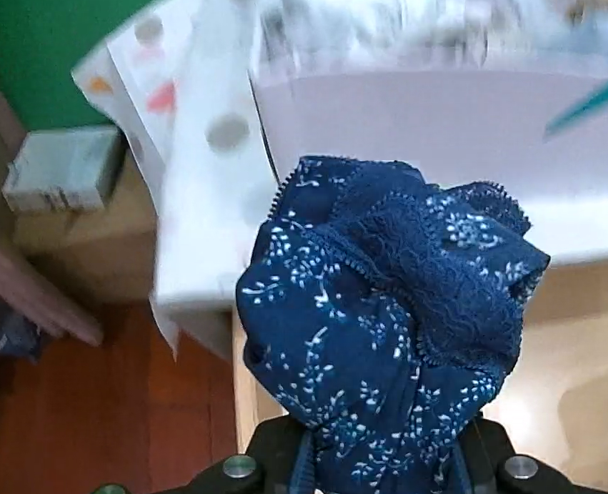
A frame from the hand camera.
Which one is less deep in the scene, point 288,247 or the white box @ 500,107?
Point 288,247 is nearer.
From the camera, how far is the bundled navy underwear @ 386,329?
That's 8.4 centimeters.
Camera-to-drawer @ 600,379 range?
Depth: 30.7 centimeters.
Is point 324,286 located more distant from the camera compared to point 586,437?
No
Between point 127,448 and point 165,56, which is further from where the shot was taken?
Point 127,448 is farther.
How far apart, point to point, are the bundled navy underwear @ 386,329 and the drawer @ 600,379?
Around 34.3 centimeters.
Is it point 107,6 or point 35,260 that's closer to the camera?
Point 107,6, it seems.
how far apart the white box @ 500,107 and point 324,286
approx 13.9 centimeters
